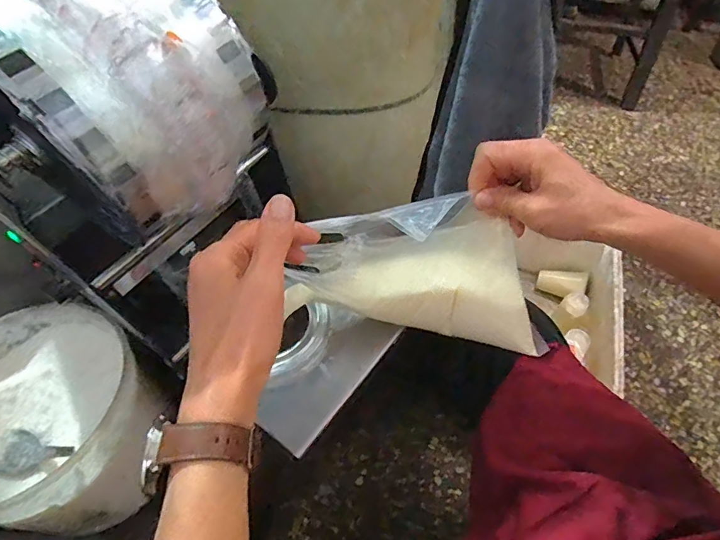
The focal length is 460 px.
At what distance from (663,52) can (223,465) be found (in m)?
2.184

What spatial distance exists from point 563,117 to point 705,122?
498 mm

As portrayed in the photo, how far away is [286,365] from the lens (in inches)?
19.61

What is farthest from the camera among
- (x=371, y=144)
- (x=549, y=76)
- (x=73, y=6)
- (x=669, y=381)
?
(x=669, y=381)

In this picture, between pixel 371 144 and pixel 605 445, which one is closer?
pixel 605 445

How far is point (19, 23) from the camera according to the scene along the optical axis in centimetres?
25.7

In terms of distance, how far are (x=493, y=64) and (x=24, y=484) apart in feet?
1.958

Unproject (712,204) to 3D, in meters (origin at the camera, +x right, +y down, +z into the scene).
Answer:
(1.062, -0.197, 1.290)

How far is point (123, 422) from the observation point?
0.465m

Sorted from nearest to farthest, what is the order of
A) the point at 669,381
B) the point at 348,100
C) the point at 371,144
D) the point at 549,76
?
the point at 549,76
the point at 348,100
the point at 371,144
the point at 669,381

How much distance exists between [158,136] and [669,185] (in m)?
1.516

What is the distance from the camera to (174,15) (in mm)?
289

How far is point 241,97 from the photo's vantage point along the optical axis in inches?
12.83

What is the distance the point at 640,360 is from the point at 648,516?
27.21 inches

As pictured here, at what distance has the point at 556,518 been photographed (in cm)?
44.9

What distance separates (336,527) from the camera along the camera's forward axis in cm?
87.9

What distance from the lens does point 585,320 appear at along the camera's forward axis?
0.996 meters

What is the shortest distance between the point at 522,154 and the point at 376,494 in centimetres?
77.1

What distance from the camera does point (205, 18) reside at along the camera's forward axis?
0.300 m

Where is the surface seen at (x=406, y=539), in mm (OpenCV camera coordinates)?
(89, 509, 863)

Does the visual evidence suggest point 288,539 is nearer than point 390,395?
Yes

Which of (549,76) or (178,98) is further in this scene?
(549,76)

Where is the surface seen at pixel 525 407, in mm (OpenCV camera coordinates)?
(196, 161, 524)
